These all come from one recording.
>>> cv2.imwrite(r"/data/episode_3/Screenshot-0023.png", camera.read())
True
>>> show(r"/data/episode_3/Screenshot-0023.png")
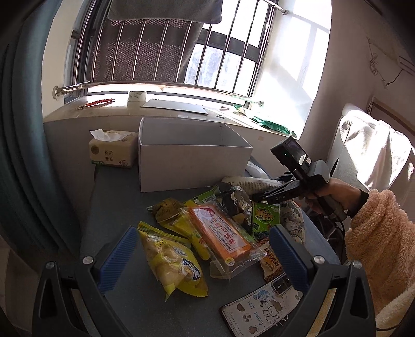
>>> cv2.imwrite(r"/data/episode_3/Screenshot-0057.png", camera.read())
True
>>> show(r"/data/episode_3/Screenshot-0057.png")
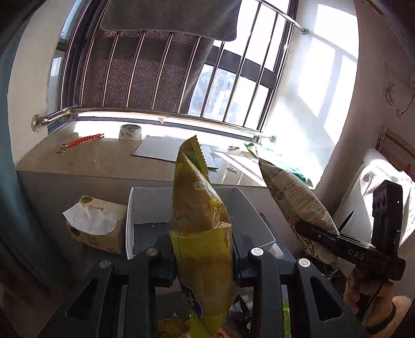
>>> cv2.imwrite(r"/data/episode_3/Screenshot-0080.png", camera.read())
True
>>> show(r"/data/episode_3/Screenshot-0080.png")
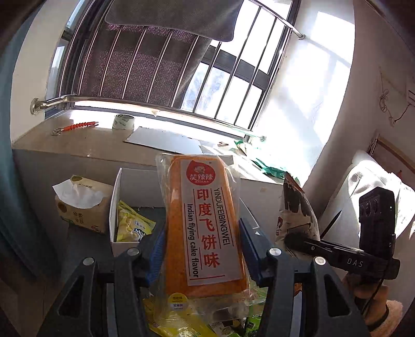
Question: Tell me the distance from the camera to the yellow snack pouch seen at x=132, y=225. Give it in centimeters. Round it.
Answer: 29 centimeters

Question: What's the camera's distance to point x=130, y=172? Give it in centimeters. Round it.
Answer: 35 centimeters

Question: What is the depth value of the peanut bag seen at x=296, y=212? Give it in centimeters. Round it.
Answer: 17 centimeters

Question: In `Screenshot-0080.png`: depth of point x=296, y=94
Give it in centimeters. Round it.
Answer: 72 centimeters

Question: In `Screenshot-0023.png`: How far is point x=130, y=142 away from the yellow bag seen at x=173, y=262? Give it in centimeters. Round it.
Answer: 33 centimeters

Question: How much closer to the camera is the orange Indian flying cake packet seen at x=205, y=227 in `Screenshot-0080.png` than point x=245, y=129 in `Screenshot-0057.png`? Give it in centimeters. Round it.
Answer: 76 centimeters

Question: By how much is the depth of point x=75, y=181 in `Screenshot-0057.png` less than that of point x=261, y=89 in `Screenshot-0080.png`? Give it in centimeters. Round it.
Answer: 57 centimeters

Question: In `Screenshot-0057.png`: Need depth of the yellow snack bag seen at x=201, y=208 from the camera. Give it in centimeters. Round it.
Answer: 8 centimeters

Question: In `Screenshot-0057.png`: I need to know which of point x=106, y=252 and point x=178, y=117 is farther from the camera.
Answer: point x=178, y=117

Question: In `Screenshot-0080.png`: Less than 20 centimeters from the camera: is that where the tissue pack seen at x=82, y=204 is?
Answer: no

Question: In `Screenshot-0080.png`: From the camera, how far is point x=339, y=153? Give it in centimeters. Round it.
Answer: 62 centimeters

